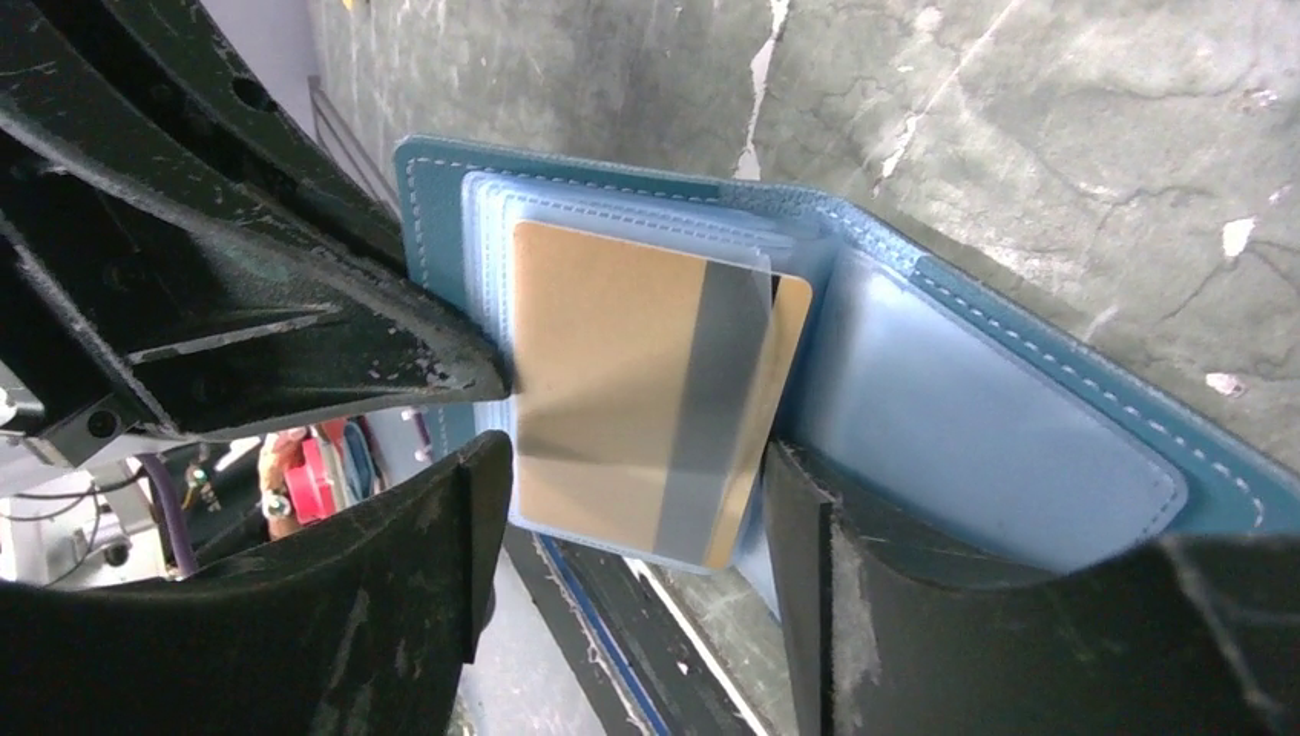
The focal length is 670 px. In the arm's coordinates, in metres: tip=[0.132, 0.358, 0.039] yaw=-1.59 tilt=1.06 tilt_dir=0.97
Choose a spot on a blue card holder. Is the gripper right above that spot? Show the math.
Blue card holder: at (986, 425)
Going straight down, the gripper lands at: (636, 448)
Gap right in the image ≈ 0.065 m
Gap up in the image ≈ 0.025 m
Image right, in the arm's axes = (cos(yaw), sin(yaw)) = (cos(-1.59), sin(-1.59)) = (-0.019, -1.000)
Image up, in the arm's axes = (-sin(yaw), cos(yaw)) = (1.000, -0.019)
Move = gap right × image right + gap up × image up = 0.065 × (-0.019, -1.000) + 0.025 × (1.000, -0.019) = (0.024, -0.065) m
Goal = tip + move = (0.132, 0.358) + (0.024, -0.065) = (0.156, 0.293) m
Distance to move = √(0.024² + (-0.065)²) = 0.069 m
Lined up (within 0.02 m)? 0.069 ≥ 0.02, so no
